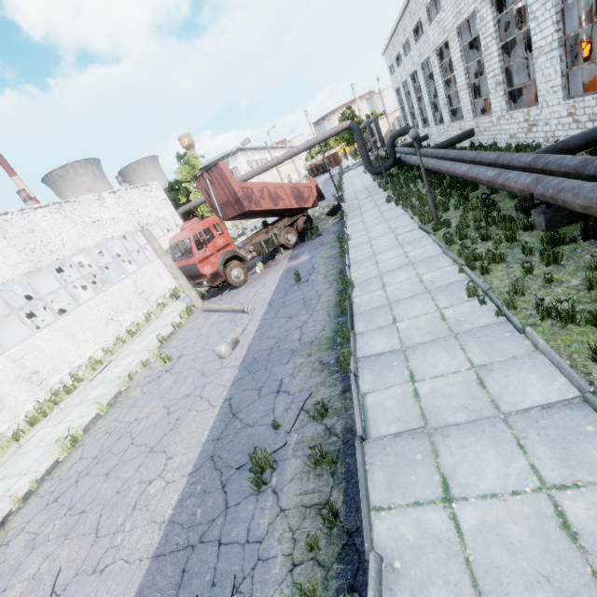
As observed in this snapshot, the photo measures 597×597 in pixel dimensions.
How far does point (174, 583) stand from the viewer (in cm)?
409

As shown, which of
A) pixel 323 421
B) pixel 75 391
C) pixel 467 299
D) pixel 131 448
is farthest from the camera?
pixel 75 391

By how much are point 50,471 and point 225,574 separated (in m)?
7.12

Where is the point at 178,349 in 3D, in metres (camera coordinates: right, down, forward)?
(-4.74, 2.01, 11.81)

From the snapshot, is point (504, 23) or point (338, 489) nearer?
point (338, 489)

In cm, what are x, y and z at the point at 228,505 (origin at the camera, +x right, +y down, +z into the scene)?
(-113, 331, 479)

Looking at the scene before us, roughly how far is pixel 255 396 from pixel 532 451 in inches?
201

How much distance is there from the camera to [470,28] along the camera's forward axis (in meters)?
18.2

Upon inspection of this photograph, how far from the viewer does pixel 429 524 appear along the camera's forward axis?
342cm

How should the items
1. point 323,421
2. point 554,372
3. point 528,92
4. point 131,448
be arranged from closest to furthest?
point 554,372 < point 323,421 < point 131,448 < point 528,92

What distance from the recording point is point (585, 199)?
5859 millimetres

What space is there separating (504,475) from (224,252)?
538 inches

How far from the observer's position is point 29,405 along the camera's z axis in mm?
12305

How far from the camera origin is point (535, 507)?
315cm

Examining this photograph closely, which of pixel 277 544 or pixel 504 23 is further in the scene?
pixel 504 23

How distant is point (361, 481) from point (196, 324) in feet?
36.5

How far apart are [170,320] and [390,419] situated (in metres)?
13.9

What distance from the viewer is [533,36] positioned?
12.1 meters

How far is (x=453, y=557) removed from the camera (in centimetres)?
310

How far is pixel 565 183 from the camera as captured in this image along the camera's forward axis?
654 centimetres

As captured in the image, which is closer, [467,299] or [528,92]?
[467,299]

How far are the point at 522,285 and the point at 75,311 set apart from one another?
728 inches

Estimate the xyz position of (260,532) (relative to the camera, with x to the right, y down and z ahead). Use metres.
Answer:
(-0.53, 3.28, 4.19)
